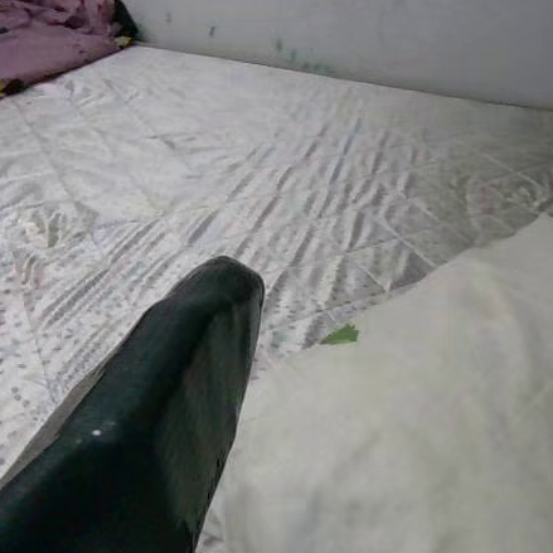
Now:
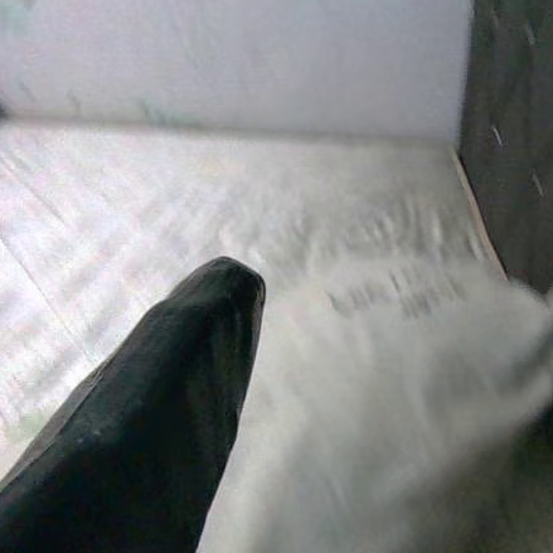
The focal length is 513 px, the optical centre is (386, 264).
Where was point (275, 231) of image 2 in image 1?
[432, 183]
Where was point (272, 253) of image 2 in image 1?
[436, 205]
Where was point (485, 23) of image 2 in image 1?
out of view
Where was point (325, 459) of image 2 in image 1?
out of view
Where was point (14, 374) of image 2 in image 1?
hidden
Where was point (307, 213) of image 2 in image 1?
[458, 170]
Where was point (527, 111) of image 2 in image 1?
out of view
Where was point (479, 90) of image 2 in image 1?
out of view
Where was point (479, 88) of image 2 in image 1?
out of view
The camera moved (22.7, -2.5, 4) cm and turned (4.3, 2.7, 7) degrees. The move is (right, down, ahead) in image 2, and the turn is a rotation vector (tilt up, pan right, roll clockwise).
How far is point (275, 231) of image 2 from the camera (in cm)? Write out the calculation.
Match in image 1: (432, 183)
Lens distortion: small
Without the rotation = (432, 183) rotated by (-4.3, -2.7, -7) degrees = (400, 219)
Disparity in x = 400 − 275 = 125 px
Pixels from centre = 400 − 386 = 14 px
Depth = (focal length × move right − pixels from centre × move ahead) / disparity = (513 × 22.7 − 14 × 4) / 125 = (11645.1 − 56) / 125 = 11589.1 / 125 = 92.7 cm
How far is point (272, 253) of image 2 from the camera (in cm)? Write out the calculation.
Match in image 1: (436, 205)
Lens distortion: small
Without the rotation = (436, 205) rotated by (-4.3, -2.7, -7) degrees = (406, 240)
Disparity in x = 406 − 272 = 134 px
Pixels from centre = 406 − 386 = 20 px
Depth = (focal length × move right − pixels from centre × move ahead) / disparity = (513 × 22.7 − 20 × 4) / 134 = (11645.1 − 80) / 134 = 11565.1 / 134 = 86.3 cm
